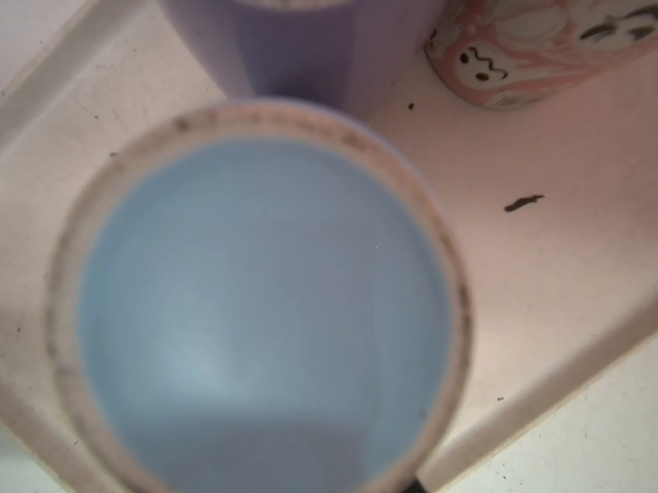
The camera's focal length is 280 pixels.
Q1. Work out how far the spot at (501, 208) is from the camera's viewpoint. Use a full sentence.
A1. Measured from the camera, the spot at (501, 208) is 14.0 cm away.

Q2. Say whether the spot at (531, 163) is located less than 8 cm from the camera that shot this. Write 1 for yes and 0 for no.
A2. 0

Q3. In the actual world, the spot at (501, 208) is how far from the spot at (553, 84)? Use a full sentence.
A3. The direct distance between the spot at (501, 208) and the spot at (553, 84) works out to 5.2 cm.

